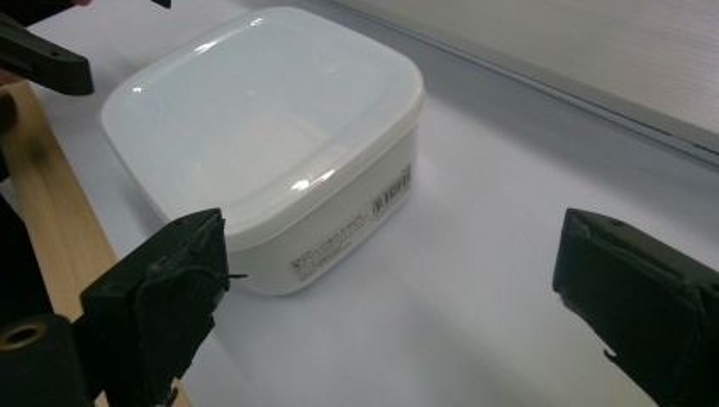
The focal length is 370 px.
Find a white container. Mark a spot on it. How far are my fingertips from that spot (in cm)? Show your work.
Where the fingertips would meet: at (387, 231), depth: about 11.2 cm
White container: at (311, 89), depth: about 15.6 cm
Forward = object depth - fingertip depth = 15.6 - 11.2 = 4.4 cm
Right of the fingertips: about -2.9 cm
Down from the fingertips: about -5.7 cm
Total distance = sqrt(forward^2 + right^2 + down^2) = sqrt(4.4^2 + (-2.9)^2 + (-5.7)^2) = 7.8 cm
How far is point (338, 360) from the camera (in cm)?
15.0
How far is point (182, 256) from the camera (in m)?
0.075
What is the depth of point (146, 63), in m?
0.309
